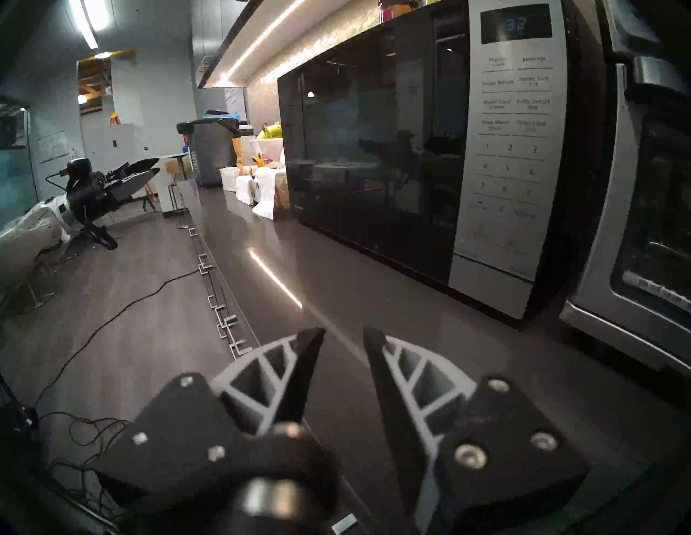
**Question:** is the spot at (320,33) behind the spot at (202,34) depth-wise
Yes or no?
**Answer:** no

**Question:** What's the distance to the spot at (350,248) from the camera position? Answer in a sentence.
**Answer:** The spot at (350,248) has a depth from the camera of 0.441m.

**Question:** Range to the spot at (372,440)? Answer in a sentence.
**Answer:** The distance from the camera to the spot at (372,440) is 0.152m.

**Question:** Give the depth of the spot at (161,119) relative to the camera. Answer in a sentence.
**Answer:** Seen from the camera, the spot at (161,119) lies at a depth of 4.072m.

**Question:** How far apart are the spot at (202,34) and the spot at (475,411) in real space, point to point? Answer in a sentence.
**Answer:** The vector from the spot at (202,34) to the spot at (475,411) has a length of 1.852m.

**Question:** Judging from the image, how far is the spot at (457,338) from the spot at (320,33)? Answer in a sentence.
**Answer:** The distance from the spot at (457,338) to the spot at (320,33) is 1.213m.

